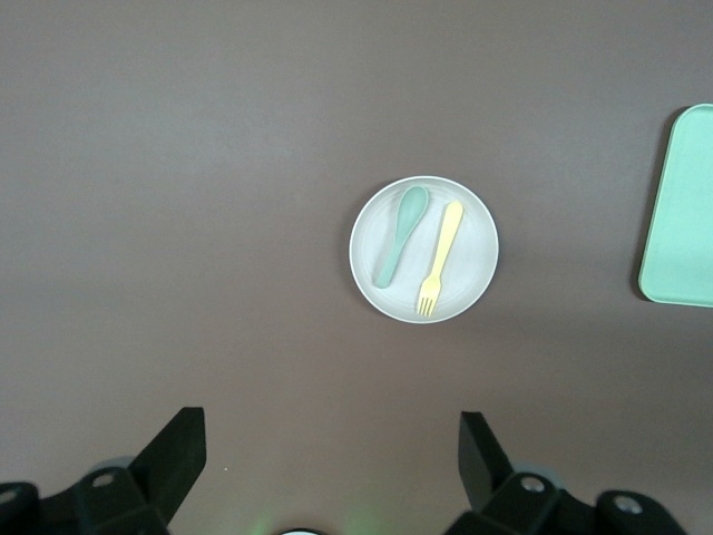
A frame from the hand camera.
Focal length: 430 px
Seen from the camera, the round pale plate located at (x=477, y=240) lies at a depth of 592 mm.
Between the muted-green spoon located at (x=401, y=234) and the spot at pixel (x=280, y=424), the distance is 337 mm.
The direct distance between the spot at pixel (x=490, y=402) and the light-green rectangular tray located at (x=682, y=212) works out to 372 mm.
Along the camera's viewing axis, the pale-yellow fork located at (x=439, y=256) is 593 mm out.
